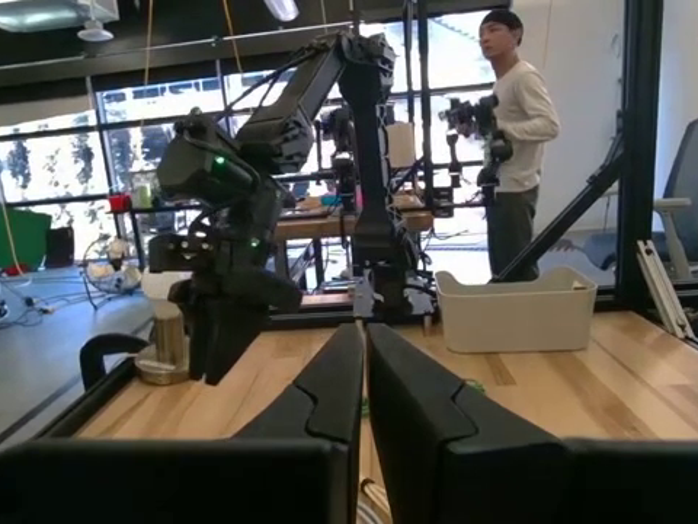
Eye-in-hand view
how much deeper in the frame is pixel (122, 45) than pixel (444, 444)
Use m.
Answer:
4.15
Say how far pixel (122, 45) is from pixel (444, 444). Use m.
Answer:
5.07
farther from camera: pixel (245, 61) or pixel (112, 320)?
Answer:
pixel (245, 61)
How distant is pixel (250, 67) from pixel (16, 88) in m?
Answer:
2.23
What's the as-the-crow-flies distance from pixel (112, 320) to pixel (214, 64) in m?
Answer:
2.44
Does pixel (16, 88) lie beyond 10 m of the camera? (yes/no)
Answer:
no
